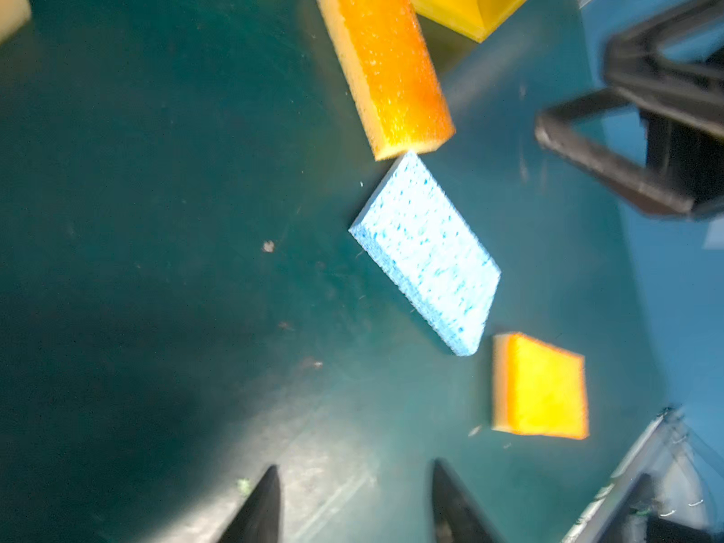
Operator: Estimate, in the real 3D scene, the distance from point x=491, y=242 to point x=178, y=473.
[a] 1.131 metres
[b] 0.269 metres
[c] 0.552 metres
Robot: b
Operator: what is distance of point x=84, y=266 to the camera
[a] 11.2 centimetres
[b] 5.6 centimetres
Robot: a
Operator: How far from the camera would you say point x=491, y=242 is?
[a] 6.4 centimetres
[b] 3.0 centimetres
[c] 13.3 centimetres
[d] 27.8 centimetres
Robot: d
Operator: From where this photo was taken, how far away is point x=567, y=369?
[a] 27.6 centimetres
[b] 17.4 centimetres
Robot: a
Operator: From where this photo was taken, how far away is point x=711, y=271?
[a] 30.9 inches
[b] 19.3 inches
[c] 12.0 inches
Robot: b
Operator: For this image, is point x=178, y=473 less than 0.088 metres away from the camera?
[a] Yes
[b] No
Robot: b
